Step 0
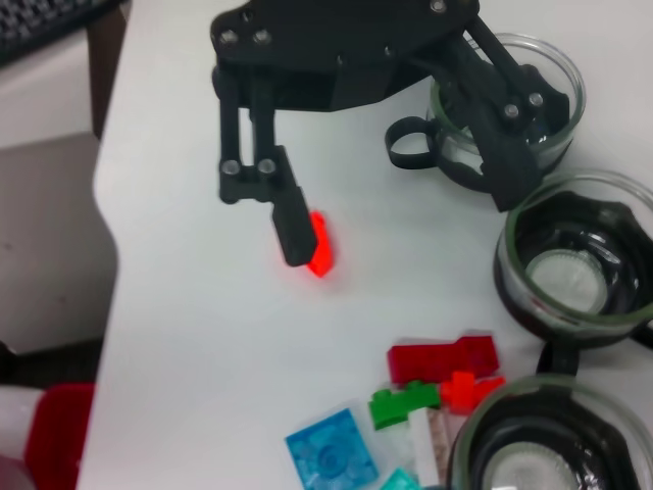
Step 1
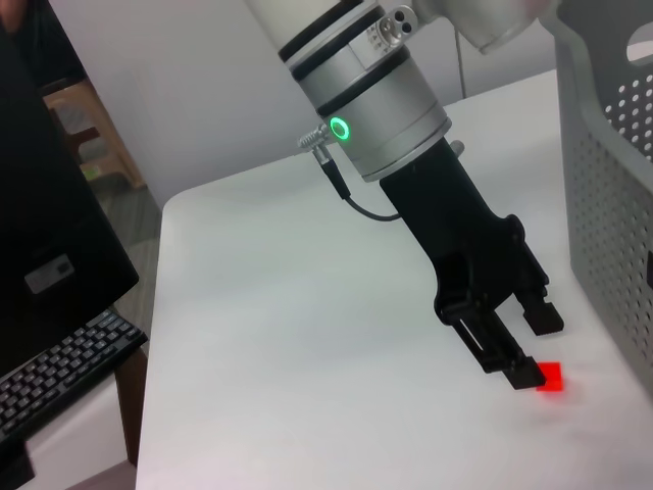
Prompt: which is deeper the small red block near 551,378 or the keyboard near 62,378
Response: the keyboard

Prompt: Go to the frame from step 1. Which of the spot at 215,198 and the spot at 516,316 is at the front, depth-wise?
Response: the spot at 516,316

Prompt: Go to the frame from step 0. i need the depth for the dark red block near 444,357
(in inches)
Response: 11 inches

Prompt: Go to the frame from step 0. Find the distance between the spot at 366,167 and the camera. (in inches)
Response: 14 inches

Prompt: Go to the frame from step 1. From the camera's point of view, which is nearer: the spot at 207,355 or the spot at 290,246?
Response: the spot at 207,355

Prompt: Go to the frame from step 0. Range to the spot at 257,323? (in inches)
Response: 12 inches

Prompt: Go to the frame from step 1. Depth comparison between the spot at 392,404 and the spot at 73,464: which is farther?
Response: the spot at 73,464

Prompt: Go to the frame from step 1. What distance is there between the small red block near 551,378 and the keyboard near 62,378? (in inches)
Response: 25 inches

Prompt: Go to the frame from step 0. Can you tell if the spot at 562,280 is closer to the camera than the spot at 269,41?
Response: no

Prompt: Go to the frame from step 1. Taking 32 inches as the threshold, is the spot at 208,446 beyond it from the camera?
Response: no

